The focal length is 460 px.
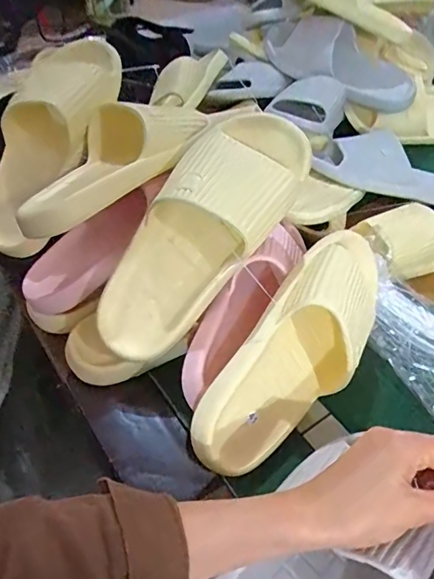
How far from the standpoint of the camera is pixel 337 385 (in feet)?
1.37

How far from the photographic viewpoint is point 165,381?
0.48 metres

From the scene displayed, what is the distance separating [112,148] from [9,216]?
13.1cm

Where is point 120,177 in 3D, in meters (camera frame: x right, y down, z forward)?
(-0.086, -0.100, 0.411)

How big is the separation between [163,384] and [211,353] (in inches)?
3.91

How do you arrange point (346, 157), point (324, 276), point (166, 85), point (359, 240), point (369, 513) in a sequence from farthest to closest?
point (166, 85) → point (346, 157) → point (359, 240) → point (324, 276) → point (369, 513)

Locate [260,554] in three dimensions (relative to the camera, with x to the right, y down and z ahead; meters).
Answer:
(0.027, 0.166, 0.287)

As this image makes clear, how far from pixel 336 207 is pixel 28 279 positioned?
343 millimetres

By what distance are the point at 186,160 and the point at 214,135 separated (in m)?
0.04

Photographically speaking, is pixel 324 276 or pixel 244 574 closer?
pixel 244 574

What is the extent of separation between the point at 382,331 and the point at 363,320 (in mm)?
79

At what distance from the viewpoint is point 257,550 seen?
285 mm

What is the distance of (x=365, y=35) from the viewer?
2.790 feet

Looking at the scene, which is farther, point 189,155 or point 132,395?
point 132,395

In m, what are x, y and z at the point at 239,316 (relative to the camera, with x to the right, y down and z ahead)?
(0.022, 0.027, 0.451)

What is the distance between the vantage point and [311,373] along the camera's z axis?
0.43 m

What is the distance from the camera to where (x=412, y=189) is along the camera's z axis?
67.0 cm

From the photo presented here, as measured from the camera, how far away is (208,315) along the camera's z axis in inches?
16.90

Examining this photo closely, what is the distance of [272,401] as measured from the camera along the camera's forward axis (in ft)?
1.31

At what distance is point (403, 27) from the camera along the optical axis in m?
0.90

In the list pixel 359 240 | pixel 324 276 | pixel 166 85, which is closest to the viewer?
pixel 324 276

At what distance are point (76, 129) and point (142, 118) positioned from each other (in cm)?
8.6
